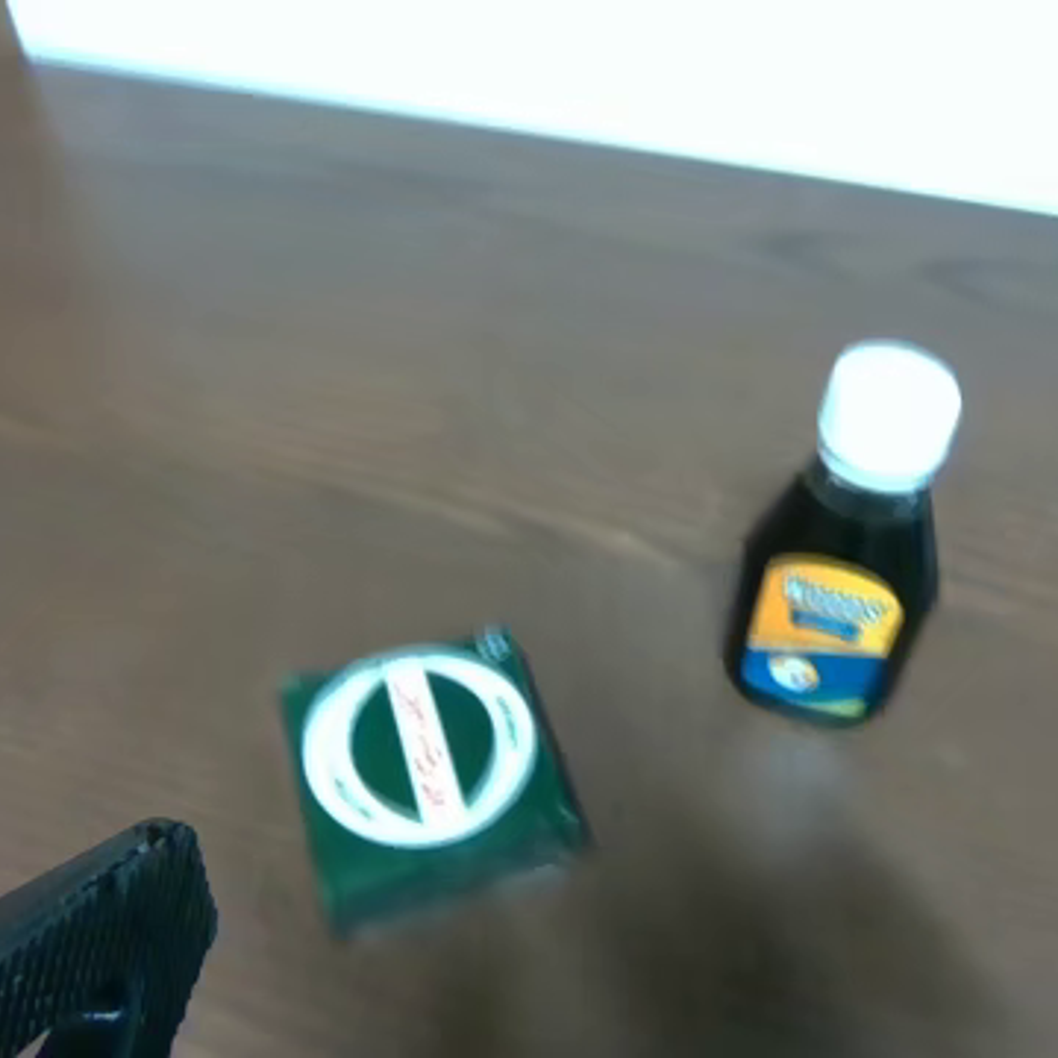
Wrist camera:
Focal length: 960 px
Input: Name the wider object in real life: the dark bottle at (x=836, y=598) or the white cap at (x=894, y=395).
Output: dark bottle
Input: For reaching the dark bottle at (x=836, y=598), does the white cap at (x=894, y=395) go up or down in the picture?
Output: down
